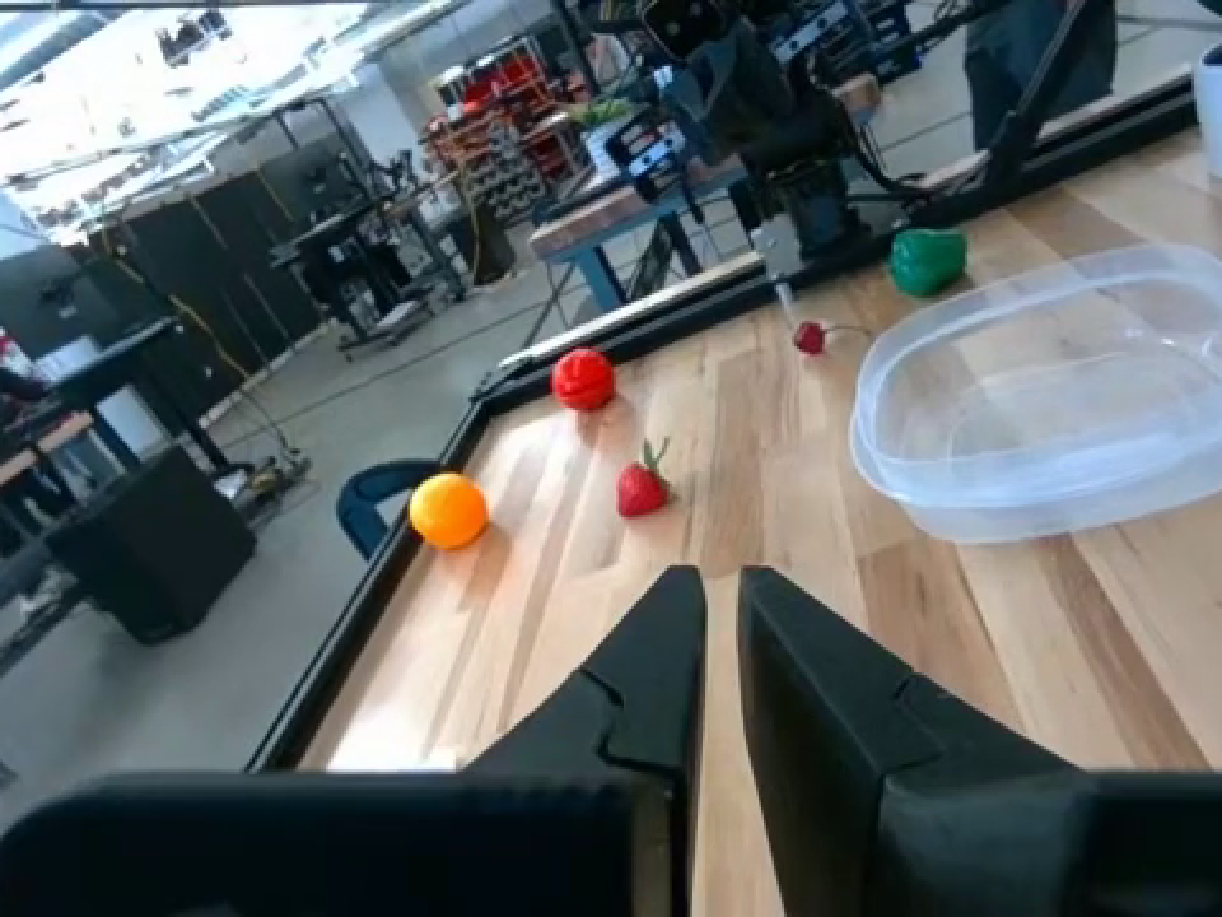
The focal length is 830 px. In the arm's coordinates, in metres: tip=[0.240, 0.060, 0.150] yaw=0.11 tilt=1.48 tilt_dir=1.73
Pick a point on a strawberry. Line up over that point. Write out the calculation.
Strawberry: at (642, 487)
Where the gripper would land: below the image
Error right in the image ≈ -0.089 m
Error up in the image ≈ 0.351 m
Image right, in the arm's axes = (cos(yaw), sin(yaw)) = (cos(0.11), sin(0.11)) = (0.994, 0.110)
Image up, in the arm's axes = (-sin(yaw), cos(yaw)) = (-0.110, 0.994)
Move = error right · image right + error up · image up = -0.089 · (0.994, 0.110) + 0.351 · (-0.110, 0.994) = (-0.127, 0.339) m
New position = tip + move = (0.240, 0.060) + (-0.127, 0.339) = (0.113, 0.399) m
Length of the move = √((-0.127)² + 0.339²) = 0.362 m
Lined up before the move (within 0.02 m)? 0.362 ≥ 0.02, so no
